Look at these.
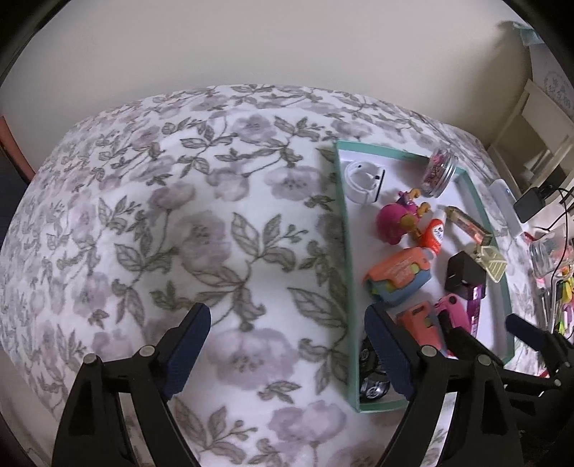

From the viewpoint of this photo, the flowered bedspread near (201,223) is 22.8 cm away.
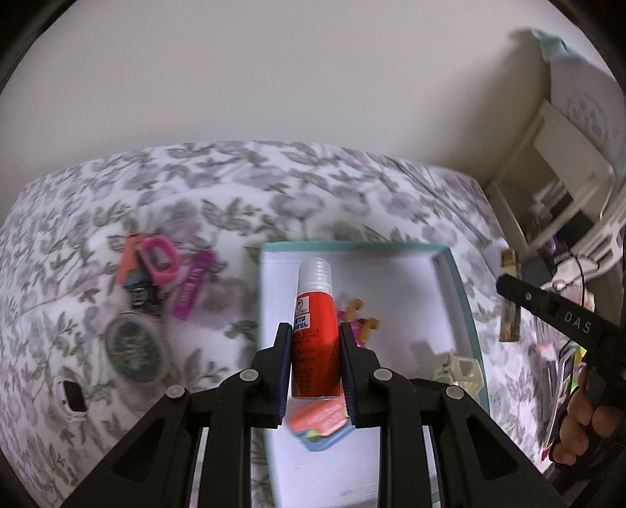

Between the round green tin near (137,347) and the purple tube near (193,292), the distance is 8.4 cm.
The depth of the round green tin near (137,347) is 16.1 cm.
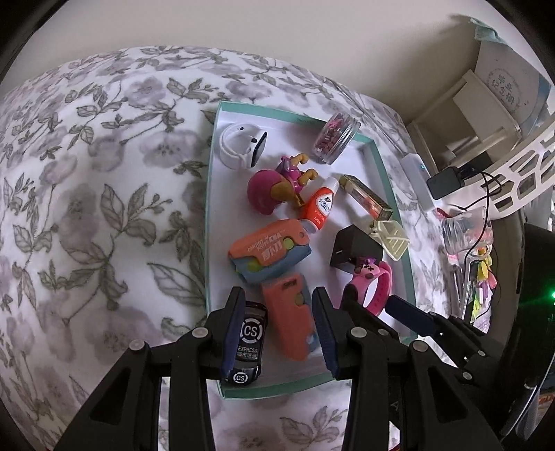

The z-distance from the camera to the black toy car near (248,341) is 14.2 cm.
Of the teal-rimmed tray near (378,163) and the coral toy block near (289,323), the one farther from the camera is the teal-rimmed tray.
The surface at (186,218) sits 18.5 cm from the camera.
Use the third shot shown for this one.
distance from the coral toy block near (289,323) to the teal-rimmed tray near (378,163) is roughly 25.2 cm
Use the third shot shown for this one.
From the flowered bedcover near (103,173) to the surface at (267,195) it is 17.9 cm.
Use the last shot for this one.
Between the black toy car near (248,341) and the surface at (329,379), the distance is 8.1 cm.
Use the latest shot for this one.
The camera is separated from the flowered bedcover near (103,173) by 16.3 cm.
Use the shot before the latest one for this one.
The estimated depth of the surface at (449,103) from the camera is 31.5 cm.
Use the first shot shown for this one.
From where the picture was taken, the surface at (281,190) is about 25.0 cm away.
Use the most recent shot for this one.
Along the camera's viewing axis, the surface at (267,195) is 17.9 cm out.
